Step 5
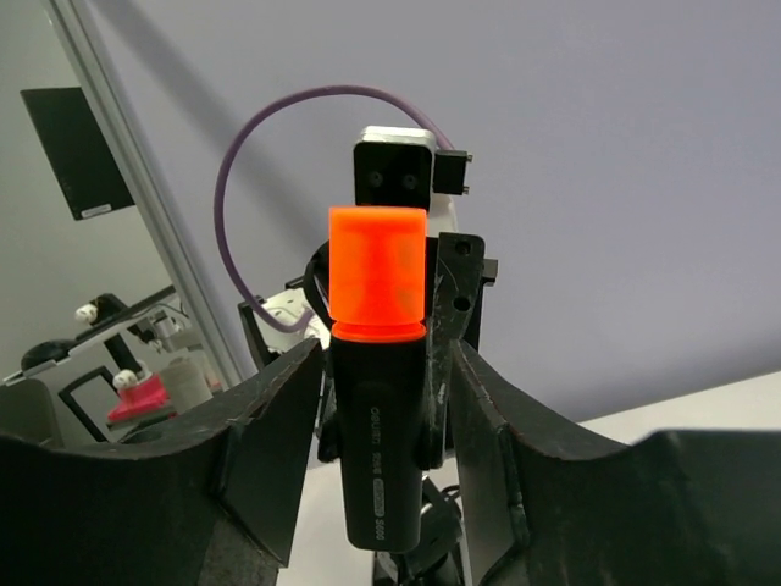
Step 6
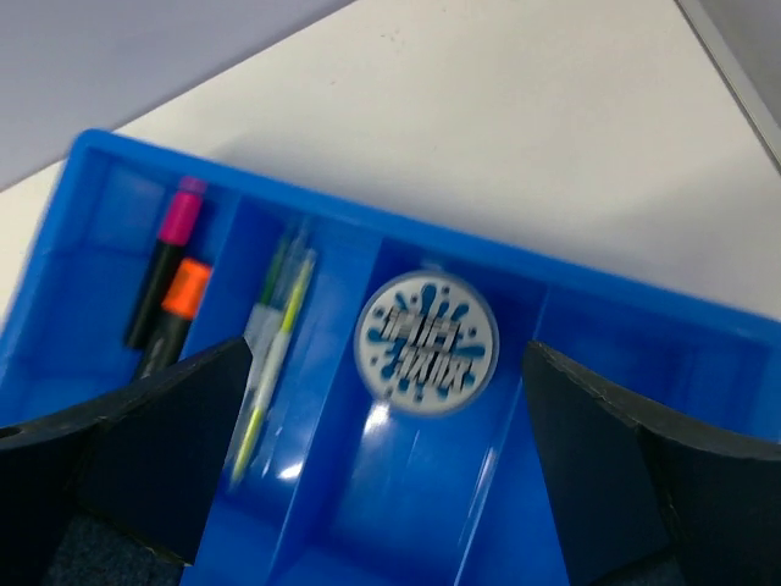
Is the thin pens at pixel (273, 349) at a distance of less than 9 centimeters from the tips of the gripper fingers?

No

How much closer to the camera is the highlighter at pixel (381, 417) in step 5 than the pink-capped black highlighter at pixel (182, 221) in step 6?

16.1 centimeters

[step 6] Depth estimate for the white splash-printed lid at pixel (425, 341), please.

20.8 centimeters

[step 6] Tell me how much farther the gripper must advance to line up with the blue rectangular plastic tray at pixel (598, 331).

6.8 centimeters

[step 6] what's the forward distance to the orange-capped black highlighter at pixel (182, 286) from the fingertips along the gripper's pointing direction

11.1 centimeters

